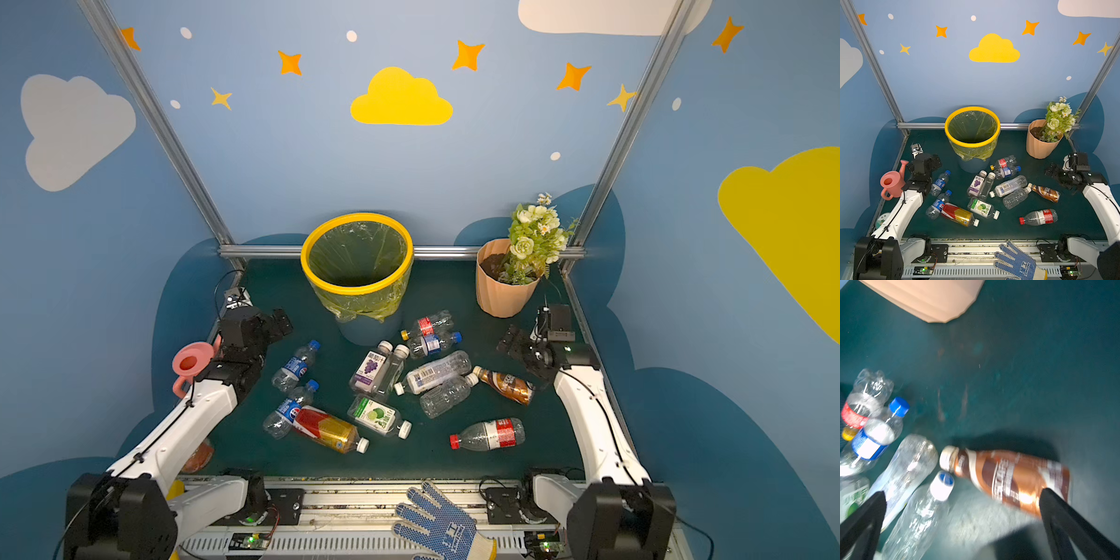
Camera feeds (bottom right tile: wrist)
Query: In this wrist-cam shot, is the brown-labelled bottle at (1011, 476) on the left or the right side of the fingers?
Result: Right
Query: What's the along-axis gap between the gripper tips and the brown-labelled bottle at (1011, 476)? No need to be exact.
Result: Roughly 6 centimeters
